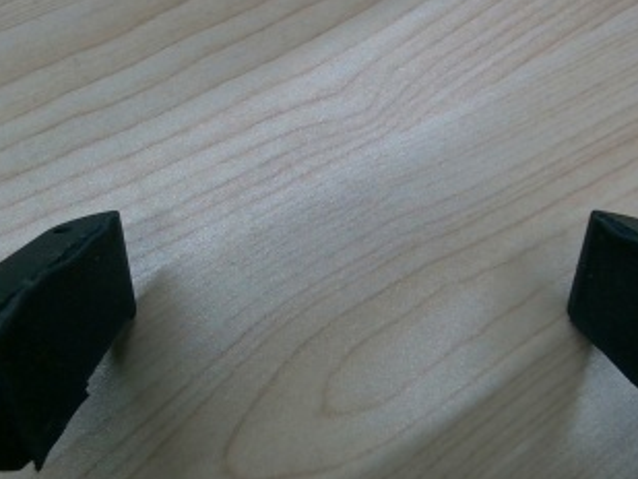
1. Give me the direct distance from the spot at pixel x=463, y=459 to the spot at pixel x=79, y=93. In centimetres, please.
12.9 cm
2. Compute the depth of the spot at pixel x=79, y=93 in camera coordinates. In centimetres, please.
12.0 cm
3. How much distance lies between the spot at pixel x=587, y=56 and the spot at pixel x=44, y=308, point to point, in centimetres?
14.5 cm
